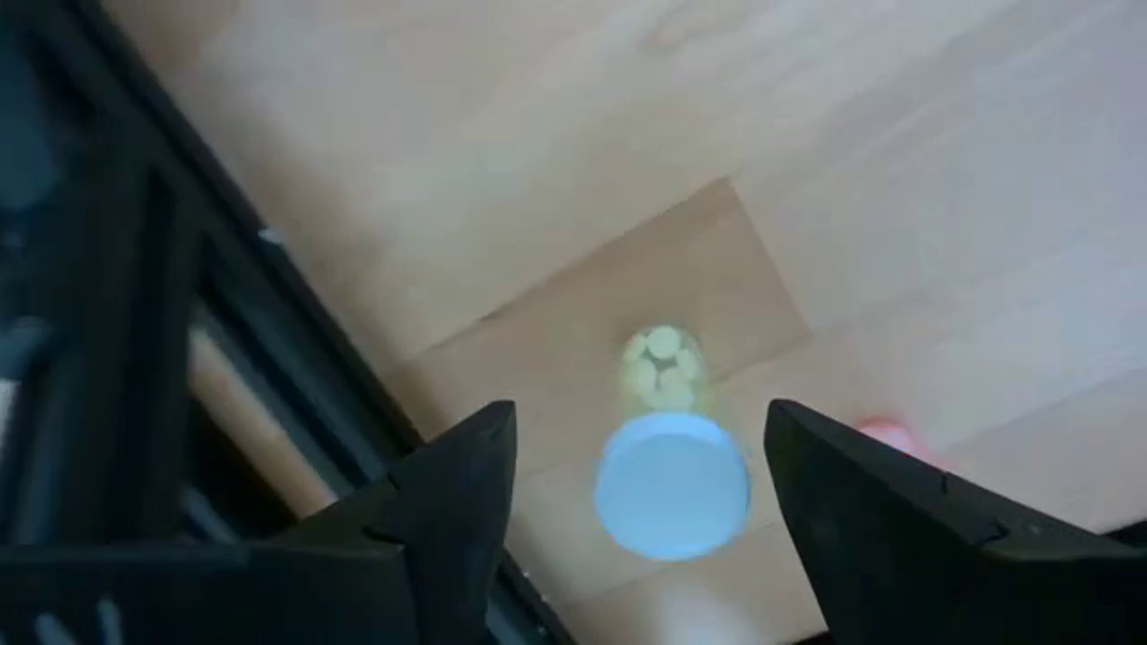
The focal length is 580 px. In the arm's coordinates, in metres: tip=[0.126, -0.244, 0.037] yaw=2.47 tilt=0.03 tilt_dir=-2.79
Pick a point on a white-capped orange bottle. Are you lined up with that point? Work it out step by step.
White-capped orange bottle: pixel (667, 470)
Going straight down, the gripper lands at: (630, 428)
Error right in the picture ≈ 0.004 m
Error up in the picture ≈ 0.002 m
Picture right, in the arm's axes = (cos(yaw), sin(yaw)) = (cos(2.47), sin(2.47)) = (-0.783, 0.622)
Picture up, in the arm's axes = (-sin(yaw), cos(yaw)) = (-0.622, -0.783)
Move = error right × picture right + error up × picture up = 0.004 × (-0.783, 0.622) + 0.002 × (-0.622, -0.783) = (-0.004, 0.001) m
Goal = tip + move = (0.126, -0.244) + (-0.004, 0.001) = (0.122, -0.243) m
Length of the move = √((-0.004)² + 0.001²) = 0.004 m
Lined up (within 0.02 m)? 0.004 < 0.02, so yes
